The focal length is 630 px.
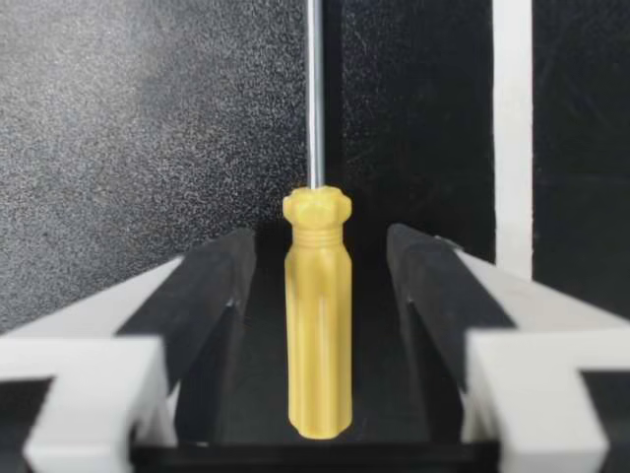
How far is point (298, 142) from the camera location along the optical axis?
0.522ft

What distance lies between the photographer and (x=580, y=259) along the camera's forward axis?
0.16 m

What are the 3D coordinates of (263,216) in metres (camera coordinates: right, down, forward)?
(-0.013, -0.008, 0.164)

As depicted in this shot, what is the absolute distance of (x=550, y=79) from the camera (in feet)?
0.49

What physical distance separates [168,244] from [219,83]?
4.5 cm

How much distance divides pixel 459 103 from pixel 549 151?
25 millimetres

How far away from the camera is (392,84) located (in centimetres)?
15.3

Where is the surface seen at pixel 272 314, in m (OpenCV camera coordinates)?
(-0.011, 0.019, 0.171)

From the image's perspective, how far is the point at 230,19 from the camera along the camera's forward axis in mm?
153

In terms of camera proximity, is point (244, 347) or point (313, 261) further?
point (244, 347)

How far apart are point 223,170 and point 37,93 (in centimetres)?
5.2

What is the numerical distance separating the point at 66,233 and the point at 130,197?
21 millimetres

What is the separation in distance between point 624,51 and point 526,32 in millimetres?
24

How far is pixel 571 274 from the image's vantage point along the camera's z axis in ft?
0.53

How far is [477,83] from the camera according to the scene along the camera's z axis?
0.495 feet

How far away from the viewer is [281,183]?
0.16 meters

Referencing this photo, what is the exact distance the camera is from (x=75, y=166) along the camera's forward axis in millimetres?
165

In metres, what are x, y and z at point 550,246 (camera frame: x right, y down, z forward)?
(0.061, 0.000, 0.159)

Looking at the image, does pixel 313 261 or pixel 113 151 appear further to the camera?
pixel 113 151

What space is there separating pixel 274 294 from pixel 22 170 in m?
0.07
